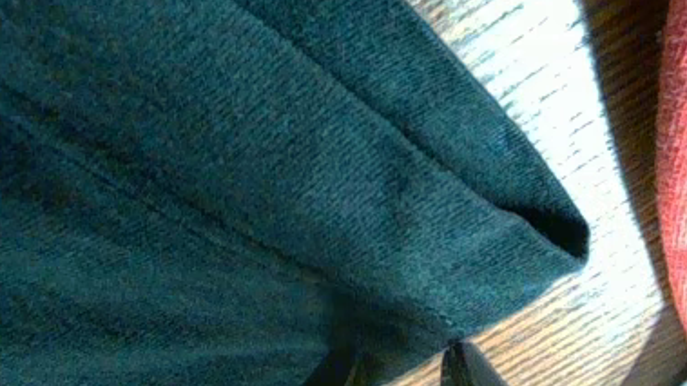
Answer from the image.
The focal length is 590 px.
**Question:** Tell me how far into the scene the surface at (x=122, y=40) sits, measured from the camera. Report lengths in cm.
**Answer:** 6.4 centimetres.

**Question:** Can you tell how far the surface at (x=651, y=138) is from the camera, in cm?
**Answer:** 8.2 centimetres.

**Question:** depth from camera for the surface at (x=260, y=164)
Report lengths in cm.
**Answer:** 7.3 centimetres.

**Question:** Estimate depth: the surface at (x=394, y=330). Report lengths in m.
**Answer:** 0.091 metres.

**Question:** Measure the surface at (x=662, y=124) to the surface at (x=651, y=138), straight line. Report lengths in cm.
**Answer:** 1.2 centimetres.

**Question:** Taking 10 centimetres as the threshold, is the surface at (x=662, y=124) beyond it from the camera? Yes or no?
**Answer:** No.

